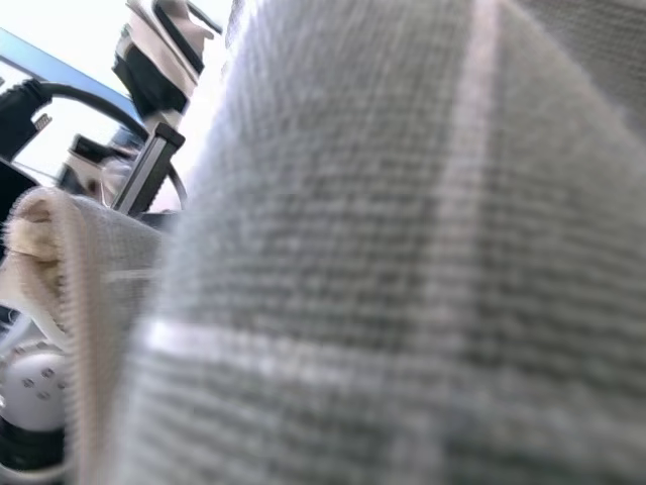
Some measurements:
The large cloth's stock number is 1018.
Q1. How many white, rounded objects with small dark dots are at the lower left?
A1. There is one white, rounded object with small dark dots at the lower left.

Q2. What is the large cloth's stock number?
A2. The large cloth's stock number is 1018.

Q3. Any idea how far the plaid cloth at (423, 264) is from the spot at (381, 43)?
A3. 3.4cm

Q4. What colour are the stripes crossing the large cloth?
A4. The stripes crossing the large cloth are pale pinkish white.

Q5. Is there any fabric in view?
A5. Yes, there is fabric in view.

